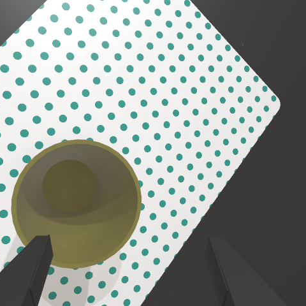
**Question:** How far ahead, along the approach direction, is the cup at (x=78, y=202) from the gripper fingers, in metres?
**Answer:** Along where the gripper points, the separation between its tips and the cup at (x=78, y=202) is 0.148 metres.

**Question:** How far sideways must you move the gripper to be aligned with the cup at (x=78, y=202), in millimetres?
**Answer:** I need to move sideways to line up with the cup at (x=78, y=202), and the move is 55 millimetres to the left.

